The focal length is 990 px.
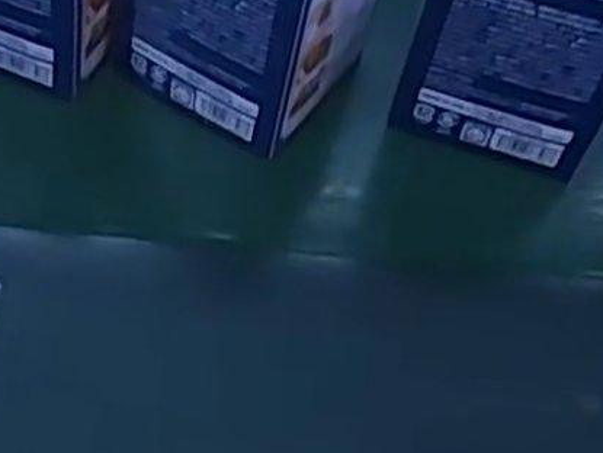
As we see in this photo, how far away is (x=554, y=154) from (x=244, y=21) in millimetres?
143

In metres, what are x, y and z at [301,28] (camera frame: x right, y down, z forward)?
(0.000, -0.072, 0.359)

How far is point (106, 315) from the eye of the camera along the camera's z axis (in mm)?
361

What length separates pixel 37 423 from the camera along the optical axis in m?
0.31

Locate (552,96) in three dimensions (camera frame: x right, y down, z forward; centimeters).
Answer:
(9.7, -5.1, 39.4)

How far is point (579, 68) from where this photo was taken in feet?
1.25

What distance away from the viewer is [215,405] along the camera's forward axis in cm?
34.3

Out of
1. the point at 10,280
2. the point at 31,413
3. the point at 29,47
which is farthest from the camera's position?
the point at 29,47

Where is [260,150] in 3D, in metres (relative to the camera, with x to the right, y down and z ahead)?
(-0.017, -0.031, 0.403)

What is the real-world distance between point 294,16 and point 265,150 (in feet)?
0.22

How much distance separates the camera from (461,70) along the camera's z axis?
39.8 centimetres

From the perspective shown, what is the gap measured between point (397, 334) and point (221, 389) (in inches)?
3.48

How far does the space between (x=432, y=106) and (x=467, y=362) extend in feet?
0.34

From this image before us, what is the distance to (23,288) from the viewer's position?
0.35m

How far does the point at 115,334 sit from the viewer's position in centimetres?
35.4

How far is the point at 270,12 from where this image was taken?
0.35 metres

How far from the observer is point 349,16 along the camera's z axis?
0.40 m

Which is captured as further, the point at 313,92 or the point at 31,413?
the point at 313,92

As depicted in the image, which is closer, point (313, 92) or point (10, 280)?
point (10, 280)

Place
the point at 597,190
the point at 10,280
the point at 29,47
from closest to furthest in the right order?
the point at 10,280 → the point at 29,47 → the point at 597,190

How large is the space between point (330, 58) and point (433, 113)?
50mm

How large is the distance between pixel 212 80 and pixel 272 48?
1.51 inches

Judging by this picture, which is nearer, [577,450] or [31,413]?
[31,413]
